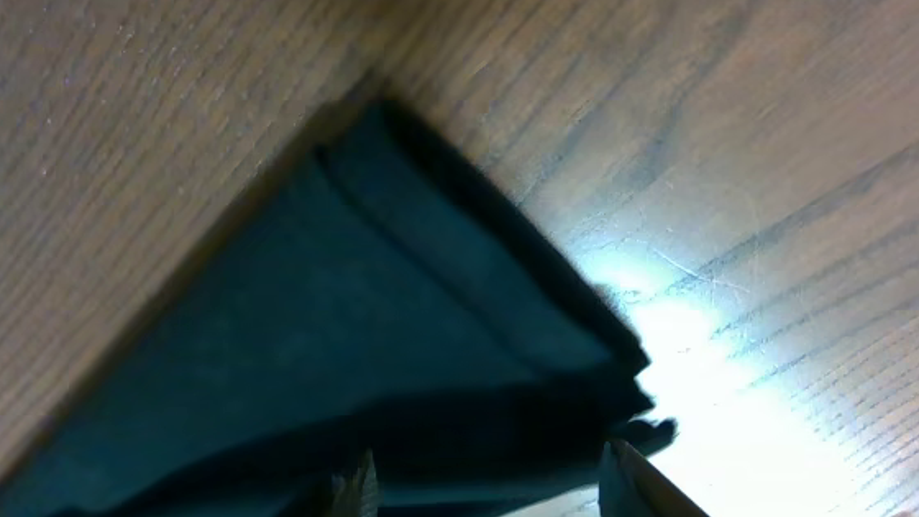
Question: Which way should I jog the tool to line it up with the black fabric at pixel (388, 329), left or right?
Answer: left

Question: If the hand keeps moving straight where it points, how far until the fingertips are level with the black fabric at pixel (388, 329) (cm)? Just the number.
Answer: 8.4

